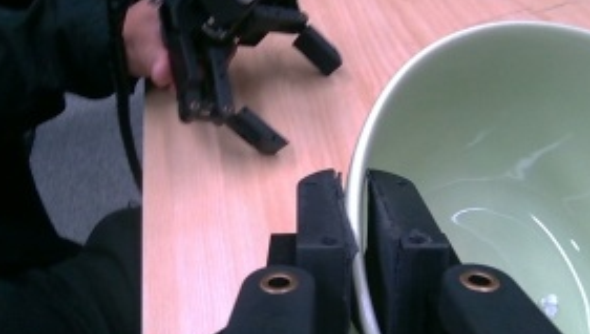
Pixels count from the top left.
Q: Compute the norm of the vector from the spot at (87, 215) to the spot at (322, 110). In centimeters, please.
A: 106.5
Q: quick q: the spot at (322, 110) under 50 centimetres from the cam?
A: Yes
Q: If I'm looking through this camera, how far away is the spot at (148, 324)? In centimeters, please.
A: 26.2
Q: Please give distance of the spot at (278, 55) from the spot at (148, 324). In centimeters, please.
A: 25.3
